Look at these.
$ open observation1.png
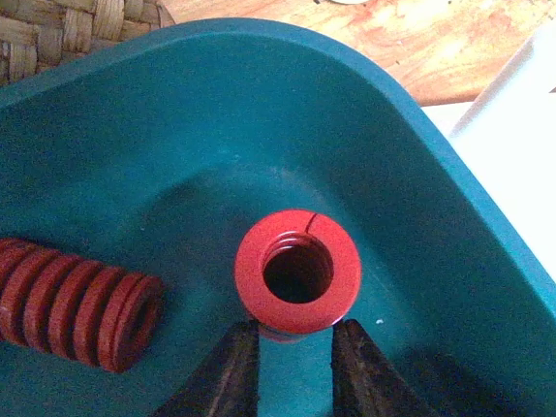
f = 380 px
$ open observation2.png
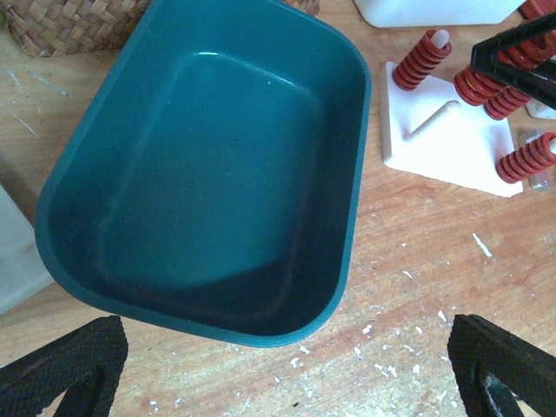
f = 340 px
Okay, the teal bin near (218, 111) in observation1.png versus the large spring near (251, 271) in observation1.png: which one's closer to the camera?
The large spring
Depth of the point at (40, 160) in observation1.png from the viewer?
Roughly 103 mm
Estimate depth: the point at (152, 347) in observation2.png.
Roughly 209 mm
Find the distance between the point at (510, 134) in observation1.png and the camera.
Roughly 145 mm
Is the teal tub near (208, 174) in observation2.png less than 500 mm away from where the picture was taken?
Yes
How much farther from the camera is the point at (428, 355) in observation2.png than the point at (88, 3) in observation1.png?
160 mm
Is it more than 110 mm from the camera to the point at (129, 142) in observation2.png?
Yes
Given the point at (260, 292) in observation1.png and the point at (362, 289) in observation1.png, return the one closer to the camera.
The point at (260, 292) in observation1.png
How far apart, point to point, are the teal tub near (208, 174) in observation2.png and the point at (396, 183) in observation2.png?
Roughly 174 mm
